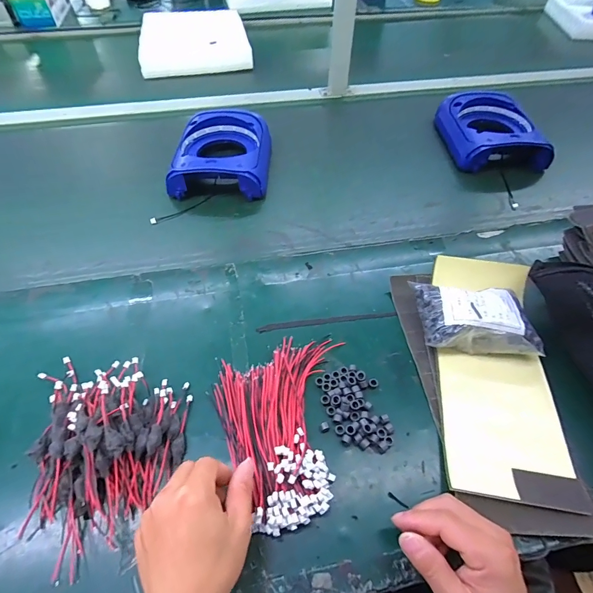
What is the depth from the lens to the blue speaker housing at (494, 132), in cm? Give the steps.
Edges: (438, 135), (542, 135)
True size across the view ≈ 21.6 cm
Size in the image = 542 - 438 = 104 px
Focal length ≈ 350 px
Depth = focal length * true size / size in the image = 350 * 21.6 / 104 = 72.7 cm
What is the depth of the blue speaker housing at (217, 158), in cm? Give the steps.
Edges: (172, 158), (270, 158)
True size across the view ≈ 18.7 cm
Size in the image = 270 - 172 = 98 px
Depth = focal length * true size / size in the image = 350 * 18.7 / 98 = 66.8 cm
